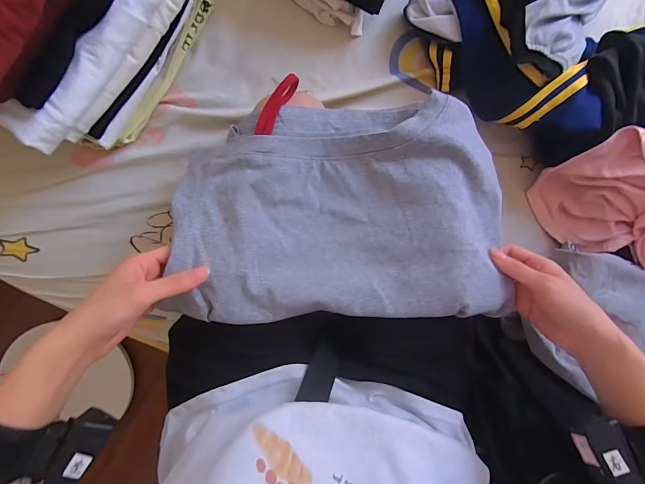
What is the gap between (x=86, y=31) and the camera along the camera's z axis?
33.0cm

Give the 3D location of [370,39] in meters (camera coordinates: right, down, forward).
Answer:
(0.065, -0.275, 0.467)

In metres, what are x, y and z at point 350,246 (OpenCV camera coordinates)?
(0.030, 0.005, 0.368)

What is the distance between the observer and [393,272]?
14.24 inches

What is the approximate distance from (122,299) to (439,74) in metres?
0.462

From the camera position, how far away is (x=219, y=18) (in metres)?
0.453

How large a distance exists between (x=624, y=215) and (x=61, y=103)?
0.674 metres

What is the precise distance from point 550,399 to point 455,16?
475 mm

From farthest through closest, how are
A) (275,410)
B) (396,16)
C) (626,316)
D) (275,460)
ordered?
(396,16), (626,316), (275,410), (275,460)

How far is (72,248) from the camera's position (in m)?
0.442

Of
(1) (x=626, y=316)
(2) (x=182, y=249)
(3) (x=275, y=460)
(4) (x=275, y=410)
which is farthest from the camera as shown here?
(1) (x=626, y=316)

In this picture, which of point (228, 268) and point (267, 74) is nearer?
point (228, 268)

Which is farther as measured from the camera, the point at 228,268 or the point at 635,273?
the point at 635,273

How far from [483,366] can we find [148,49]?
54.2cm

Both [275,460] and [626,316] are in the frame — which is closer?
[275,460]

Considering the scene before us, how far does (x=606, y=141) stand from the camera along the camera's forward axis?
0.426 meters

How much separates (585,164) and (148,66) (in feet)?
1.803

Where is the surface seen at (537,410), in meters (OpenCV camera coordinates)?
(0.249, 0.195, 0.400)

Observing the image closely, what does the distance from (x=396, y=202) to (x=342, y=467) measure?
25.2 centimetres

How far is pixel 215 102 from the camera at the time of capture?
18.07 inches

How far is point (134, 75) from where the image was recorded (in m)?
0.385

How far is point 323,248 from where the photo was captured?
1.208 ft

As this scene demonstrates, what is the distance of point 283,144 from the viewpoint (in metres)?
0.354
